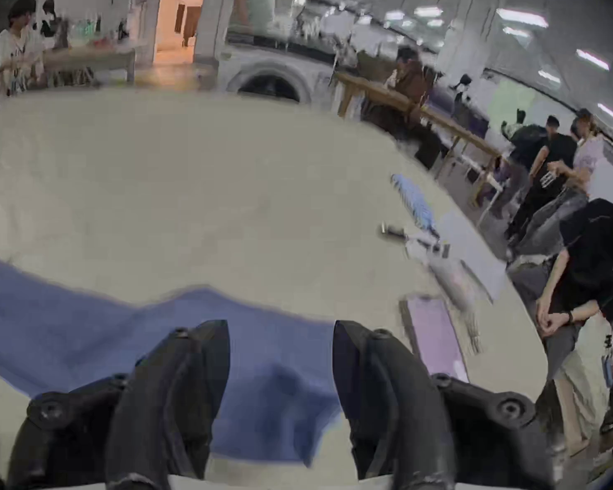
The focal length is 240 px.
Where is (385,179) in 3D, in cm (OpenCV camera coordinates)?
(19.9, -15.9, 55.7)

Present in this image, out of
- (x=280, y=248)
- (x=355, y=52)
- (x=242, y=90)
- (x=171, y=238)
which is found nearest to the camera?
(x=171, y=238)

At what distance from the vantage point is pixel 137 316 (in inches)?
7.07

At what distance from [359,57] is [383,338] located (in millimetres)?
1681

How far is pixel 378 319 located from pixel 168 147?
1.526ft

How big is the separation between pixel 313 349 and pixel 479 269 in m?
0.408

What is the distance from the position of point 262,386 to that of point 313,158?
0.466m

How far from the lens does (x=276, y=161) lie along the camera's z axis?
451mm

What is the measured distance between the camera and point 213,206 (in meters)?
0.313

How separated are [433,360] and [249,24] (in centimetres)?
215.6

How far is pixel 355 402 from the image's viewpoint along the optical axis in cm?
7.9

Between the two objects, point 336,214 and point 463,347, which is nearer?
point 463,347

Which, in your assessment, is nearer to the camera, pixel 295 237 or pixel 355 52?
pixel 295 237

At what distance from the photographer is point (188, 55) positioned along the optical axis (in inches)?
159.33

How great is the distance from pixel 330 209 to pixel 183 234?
0.772 ft

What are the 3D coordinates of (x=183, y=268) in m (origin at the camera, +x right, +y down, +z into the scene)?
(-0.135, 0.028, 0.236)

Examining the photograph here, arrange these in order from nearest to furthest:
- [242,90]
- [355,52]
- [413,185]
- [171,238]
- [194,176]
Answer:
[171,238] → [194,176] → [413,185] → [242,90] → [355,52]

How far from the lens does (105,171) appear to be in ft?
0.931

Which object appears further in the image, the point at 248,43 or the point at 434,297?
the point at 248,43

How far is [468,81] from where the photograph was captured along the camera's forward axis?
103.45 inches

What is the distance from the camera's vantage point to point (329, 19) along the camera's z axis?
464.6 centimetres

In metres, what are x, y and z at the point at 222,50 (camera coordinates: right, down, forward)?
(-0.395, -0.952, 0.839)

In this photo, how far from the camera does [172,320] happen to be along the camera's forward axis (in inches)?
7.50
